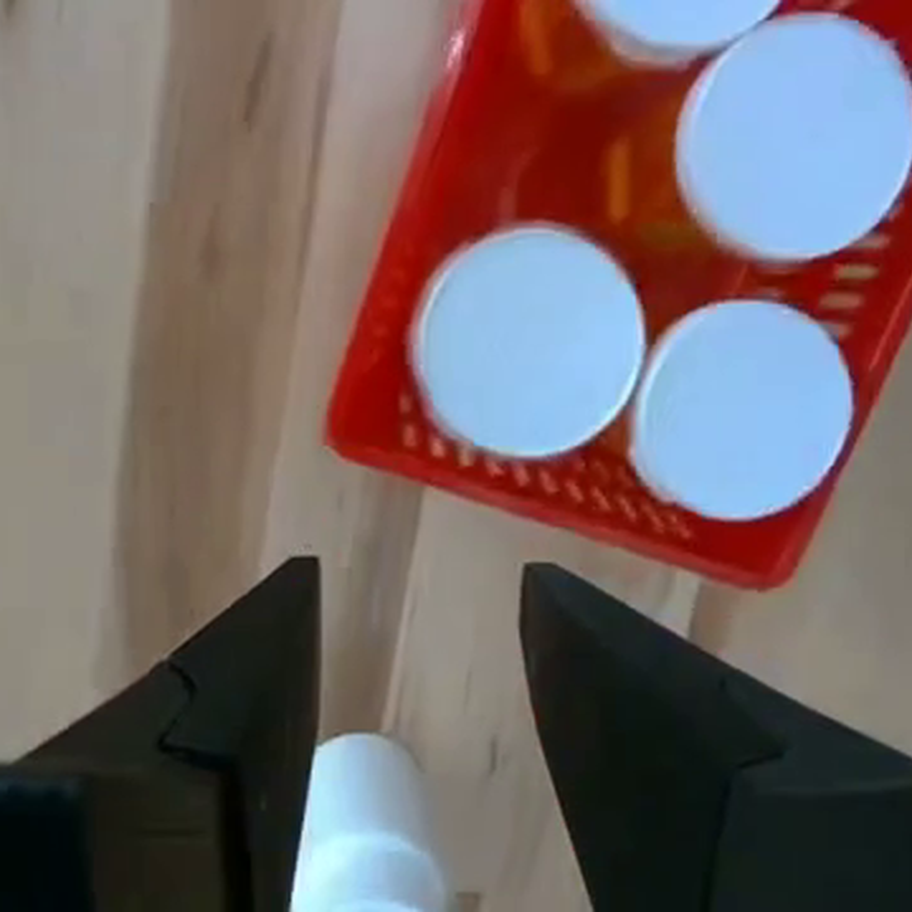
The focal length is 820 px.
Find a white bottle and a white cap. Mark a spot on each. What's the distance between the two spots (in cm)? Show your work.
White bottle: at (743, 404), depth ≈ 16.5 cm
White cap: at (799, 122), depth ≈ 15.6 cm
Gap in the image plane ≈ 5.4 cm
Depth gap = 16.5 − 15.6 = 0.9 cm
Total distance = √(gap in the image plane² + depth gap²) = √(5.4² + 0.9²) = 5.5 cm
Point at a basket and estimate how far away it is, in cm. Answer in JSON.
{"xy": [467, 168], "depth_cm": 17.7}
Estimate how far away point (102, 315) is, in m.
0.224
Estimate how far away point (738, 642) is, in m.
0.251
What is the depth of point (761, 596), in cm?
24.8
